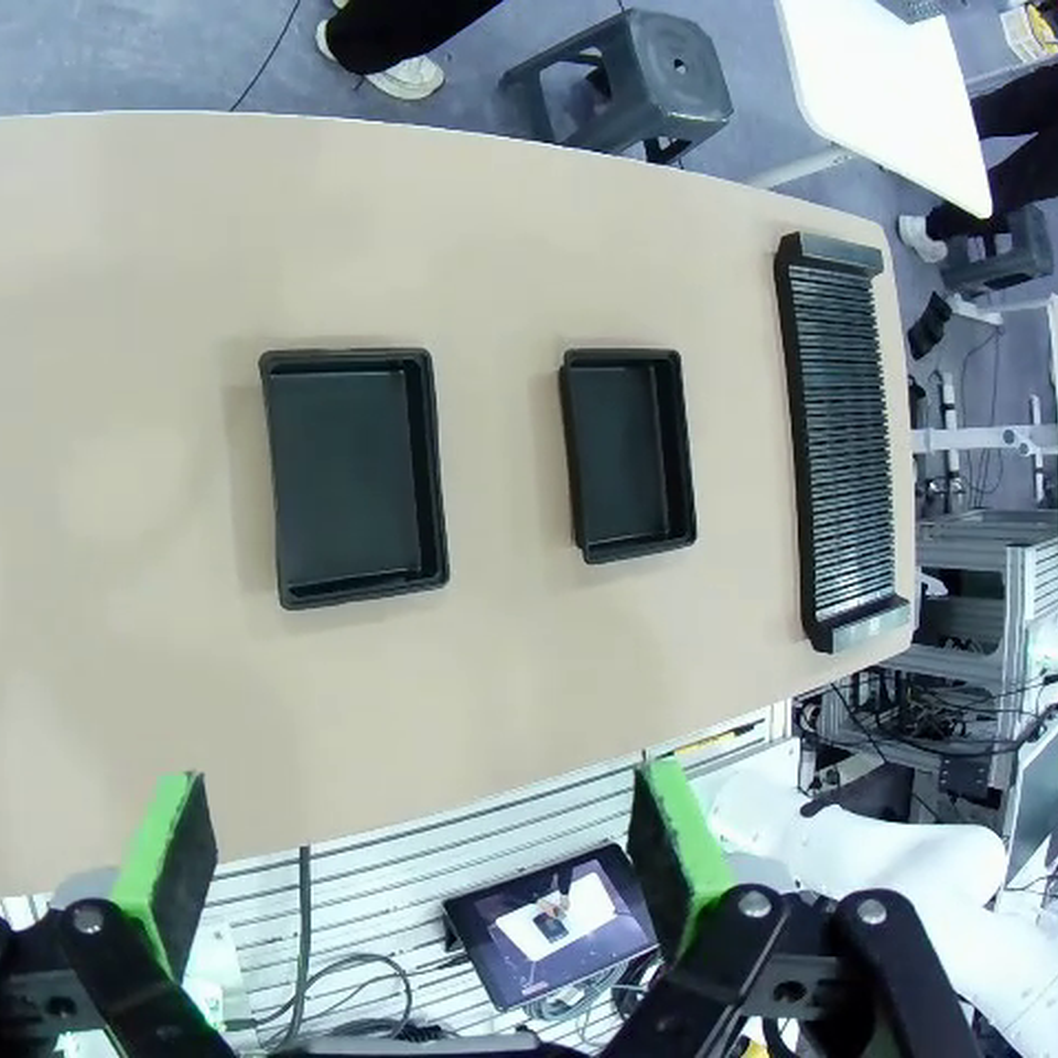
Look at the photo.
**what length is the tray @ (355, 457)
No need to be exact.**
roughly 19 cm

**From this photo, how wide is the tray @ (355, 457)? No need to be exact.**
roughly 13 cm

